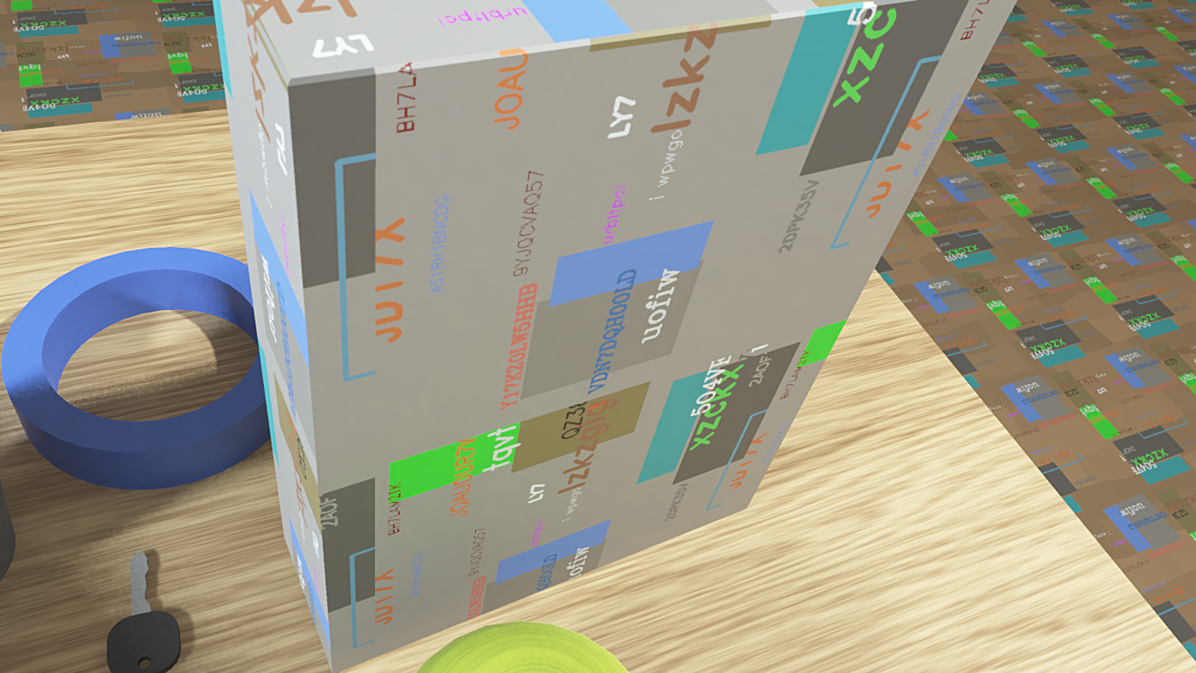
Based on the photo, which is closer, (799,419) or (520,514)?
(520,514)

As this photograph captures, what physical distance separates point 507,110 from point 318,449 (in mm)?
96

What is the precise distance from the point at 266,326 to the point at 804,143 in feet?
0.458

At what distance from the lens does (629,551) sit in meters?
0.362

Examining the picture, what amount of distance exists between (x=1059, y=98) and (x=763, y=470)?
6.200 feet

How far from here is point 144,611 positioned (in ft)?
1.046

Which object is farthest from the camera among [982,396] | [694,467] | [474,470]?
[982,396]

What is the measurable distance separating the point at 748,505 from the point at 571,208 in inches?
8.65

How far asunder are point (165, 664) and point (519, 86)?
236 millimetres

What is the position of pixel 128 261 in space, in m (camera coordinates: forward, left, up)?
(0.389, 0.188, 0.030)

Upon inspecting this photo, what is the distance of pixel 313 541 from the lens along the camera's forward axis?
0.270 metres

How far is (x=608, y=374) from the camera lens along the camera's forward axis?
261mm

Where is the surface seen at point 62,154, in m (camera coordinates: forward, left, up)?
(0.457, 0.253, 0.086)

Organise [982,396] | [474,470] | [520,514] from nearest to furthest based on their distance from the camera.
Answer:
[474,470] → [520,514] → [982,396]

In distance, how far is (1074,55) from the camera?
2.093 m

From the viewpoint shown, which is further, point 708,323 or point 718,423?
point 718,423

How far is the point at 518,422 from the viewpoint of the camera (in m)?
0.257

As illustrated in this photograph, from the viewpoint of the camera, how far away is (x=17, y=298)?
1.303 feet

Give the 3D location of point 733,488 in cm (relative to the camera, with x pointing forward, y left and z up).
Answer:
(36.5, -5.1, -5.7)

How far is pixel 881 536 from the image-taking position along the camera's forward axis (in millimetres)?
392

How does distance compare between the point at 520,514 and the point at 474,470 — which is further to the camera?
the point at 520,514

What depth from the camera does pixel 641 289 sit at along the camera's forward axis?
0.239 meters

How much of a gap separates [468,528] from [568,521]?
0.136ft
